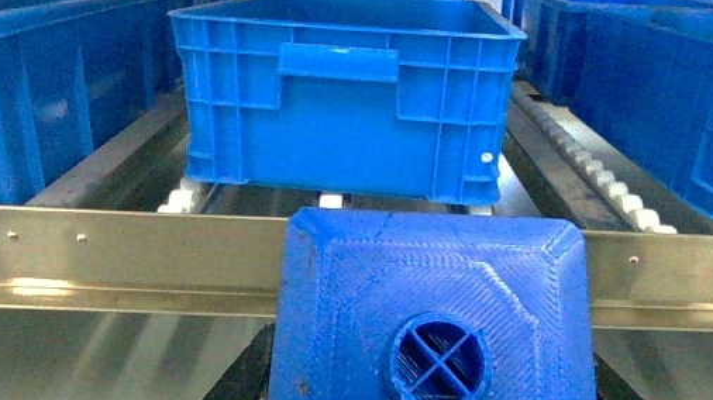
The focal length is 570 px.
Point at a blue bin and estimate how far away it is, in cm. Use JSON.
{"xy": [324, 90], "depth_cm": 51.1}
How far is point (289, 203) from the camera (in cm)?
58.1
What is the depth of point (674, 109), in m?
0.606
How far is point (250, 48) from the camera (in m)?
0.501
